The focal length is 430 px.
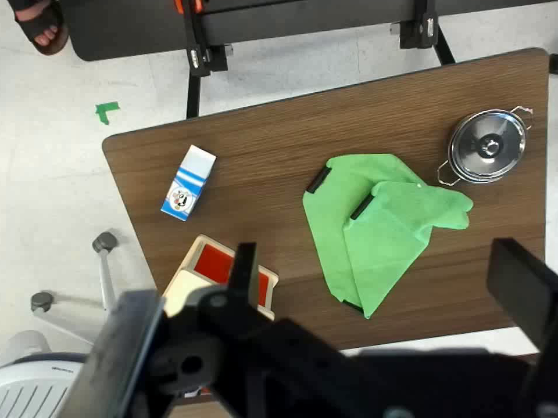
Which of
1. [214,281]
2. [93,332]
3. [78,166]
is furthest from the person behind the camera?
[93,332]

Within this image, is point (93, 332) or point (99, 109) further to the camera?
point (93, 332)

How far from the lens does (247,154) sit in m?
0.64

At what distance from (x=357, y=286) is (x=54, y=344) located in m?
1.54

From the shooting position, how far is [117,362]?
0.300 feet

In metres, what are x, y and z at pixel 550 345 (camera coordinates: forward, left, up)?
(0.086, -0.057, -0.029)

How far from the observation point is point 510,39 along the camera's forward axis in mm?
1153

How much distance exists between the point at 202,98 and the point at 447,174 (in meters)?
0.89

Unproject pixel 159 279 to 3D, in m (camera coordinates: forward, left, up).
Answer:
(0.742, 0.203, -0.121)

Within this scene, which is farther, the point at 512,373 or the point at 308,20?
the point at 308,20

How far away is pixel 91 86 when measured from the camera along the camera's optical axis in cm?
134.5

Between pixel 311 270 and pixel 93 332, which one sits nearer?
pixel 311 270

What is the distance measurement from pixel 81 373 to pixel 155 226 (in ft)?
2.08

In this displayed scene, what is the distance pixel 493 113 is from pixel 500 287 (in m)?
0.44

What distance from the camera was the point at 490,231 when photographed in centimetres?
62.6

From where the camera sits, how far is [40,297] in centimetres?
164.6

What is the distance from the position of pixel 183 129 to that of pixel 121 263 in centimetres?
108.5

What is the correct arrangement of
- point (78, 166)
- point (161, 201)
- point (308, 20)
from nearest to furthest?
point (308, 20)
point (161, 201)
point (78, 166)

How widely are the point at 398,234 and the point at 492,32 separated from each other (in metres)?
0.84

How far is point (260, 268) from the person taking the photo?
2.327ft

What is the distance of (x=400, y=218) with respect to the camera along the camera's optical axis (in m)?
0.62

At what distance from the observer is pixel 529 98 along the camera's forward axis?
1.792 feet

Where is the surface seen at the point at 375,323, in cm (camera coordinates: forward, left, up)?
(72.2, -16.6, -19.6)
